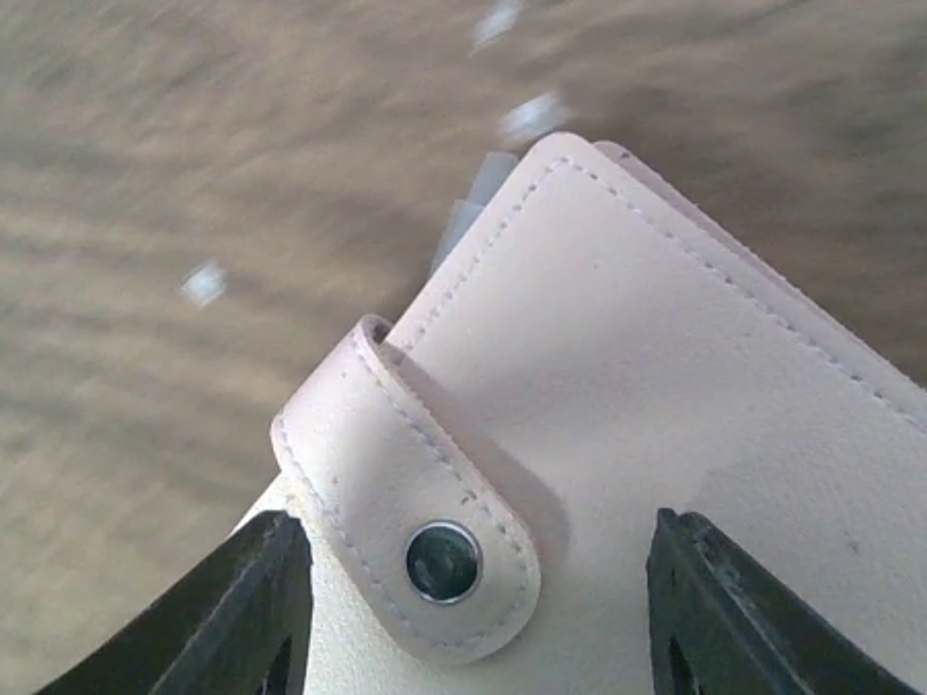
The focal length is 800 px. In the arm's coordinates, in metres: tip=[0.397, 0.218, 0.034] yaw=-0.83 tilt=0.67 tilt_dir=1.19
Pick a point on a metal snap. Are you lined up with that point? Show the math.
Metal snap: at (440, 550)
Where the gripper would land, going straight down: (479, 560)
Offset right in the image ≈ -0.004 m
Offset up in the image ≈ 0.001 m
Image right, in the arm's axes = (cos(yaw), sin(yaw)) = (cos(-0.83), sin(-0.83)) = (0.675, -0.738)
Image up, in the arm's axes = (-sin(yaw), cos(yaw)) = (0.738, 0.675)
Move = offset right × image right + offset up × image up = -0.004 × (0.675, -0.738) + 0.001 × (0.738, 0.675) = (-0.002, 0.004) m
Target = tip + move = (0.397, 0.218) + (-0.002, 0.004) = (0.395, 0.222) m
Distance to move = √((-0.002)² + 0.004²) = 0.004 m
Lined up (within 0.02 m)? 0.004 < 0.02, so yes
